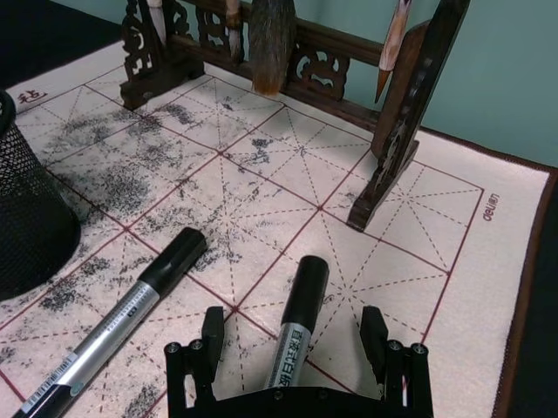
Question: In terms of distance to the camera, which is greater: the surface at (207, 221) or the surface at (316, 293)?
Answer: The surface at (207, 221).

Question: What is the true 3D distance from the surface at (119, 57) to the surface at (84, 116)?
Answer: roughly 0.125 m

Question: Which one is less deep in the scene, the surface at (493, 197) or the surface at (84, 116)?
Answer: Should be the surface at (493, 197).

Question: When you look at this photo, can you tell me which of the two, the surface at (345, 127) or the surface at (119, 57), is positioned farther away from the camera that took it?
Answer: The surface at (119, 57), I'd say.

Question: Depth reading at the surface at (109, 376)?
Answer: 0.180 m, roughly.

